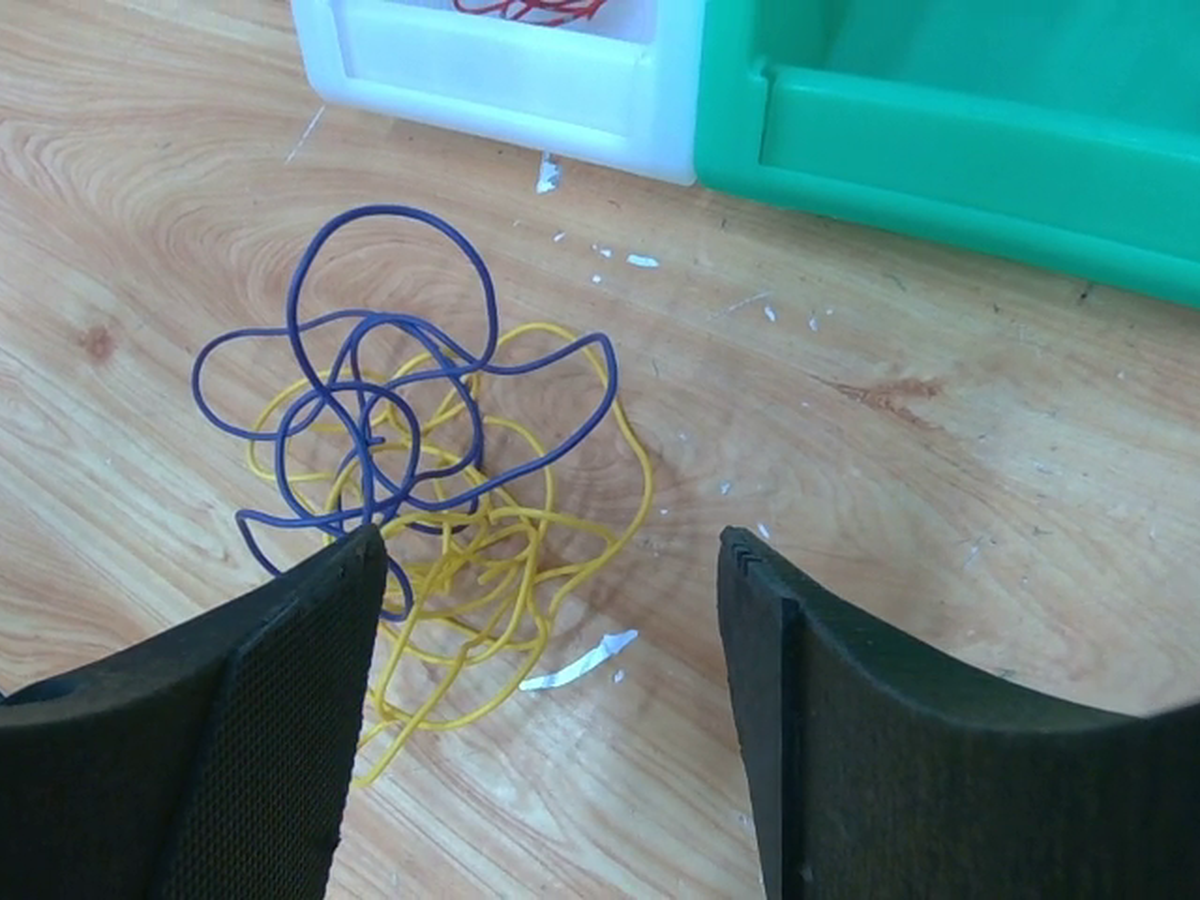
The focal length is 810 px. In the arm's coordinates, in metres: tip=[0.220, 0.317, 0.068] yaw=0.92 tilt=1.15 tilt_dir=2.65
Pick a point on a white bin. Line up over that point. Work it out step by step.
White bin: at (578, 89)
Going straight down, the gripper lands at: (637, 578)
Offset right in the image ≈ -0.001 m
Offset up in the image ≈ 0.111 m
Image right, in the arm's axes = (cos(yaw), sin(yaw)) = (cos(0.92), sin(0.92)) = (0.606, 0.796)
Image up, in the arm's axes = (-sin(yaw), cos(yaw)) = (-0.796, 0.606)
Move = offset right · image right + offset up · image up = -0.001 · (0.606, 0.796) + 0.111 · (-0.796, 0.606) = (-0.089, 0.066) m
Goal = tip + move = (0.220, 0.317) + (-0.089, 0.066) = (0.131, 0.383) m
Length of the move = √((-0.089)² + 0.066²) = 0.111 m
Lined up before moving (within 0.02 m)? 0.111 ≥ 0.02, so no
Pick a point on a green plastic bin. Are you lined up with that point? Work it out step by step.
Green plastic bin: at (1047, 132)
Going straight down, the gripper lands at: (637, 578)
Offset right in the image ≈ 0.092 m
Offset up in the image ≈ 0.074 m
Image right, in the arm's axes = (cos(yaw), sin(yaw)) = (cos(0.92), sin(0.92)) = (0.606, 0.796)
Image up, in the arm's axes = (-sin(yaw), cos(yaw)) = (-0.796, 0.606)
Move = offset right · image right + offset up · image up = 0.092 · (0.606, 0.796) + 0.074 · (-0.796, 0.606) = (-0.003, 0.118) m
Goal = tip + move = (0.220, 0.317) + (-0.003, 0.118) = (0.217, 0.435) m
Length of the move = √((-0.003)² + 0.118²) = 0.118 m
Lined up (within 0.02 m)? 0.118 ≥ 0.02, so no
